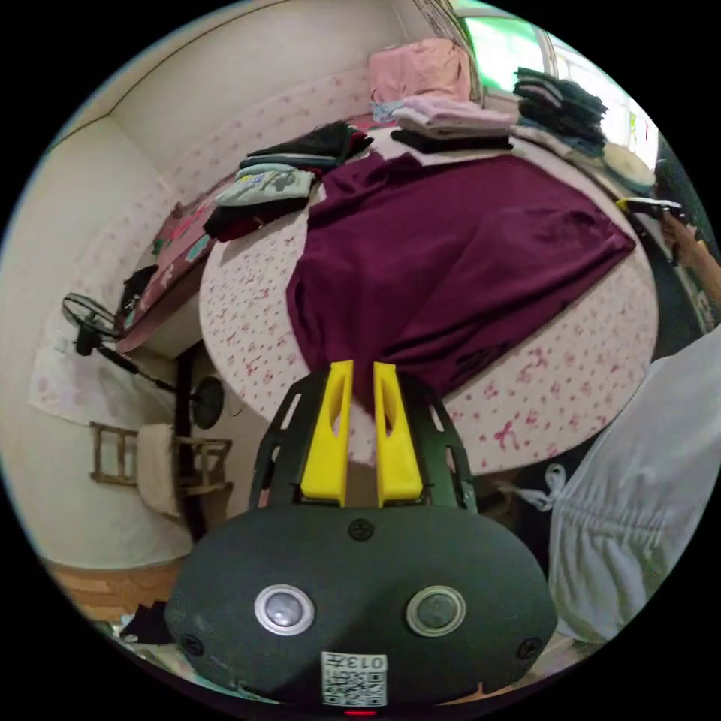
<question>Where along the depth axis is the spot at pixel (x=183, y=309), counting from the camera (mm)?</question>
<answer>1076 millimetres.</answer>
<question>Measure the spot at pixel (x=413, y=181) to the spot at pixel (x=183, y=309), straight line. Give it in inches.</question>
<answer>58.5 inches.</answer>
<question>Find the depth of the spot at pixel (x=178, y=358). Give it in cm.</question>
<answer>153.7 centimetres.</answer>
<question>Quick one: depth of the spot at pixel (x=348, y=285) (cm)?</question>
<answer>31.6 centimetres.</answer>
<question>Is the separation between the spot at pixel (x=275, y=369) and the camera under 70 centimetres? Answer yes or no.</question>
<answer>Yes.</answer>
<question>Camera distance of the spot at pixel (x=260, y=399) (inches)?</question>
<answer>12.1 inches.</answer>
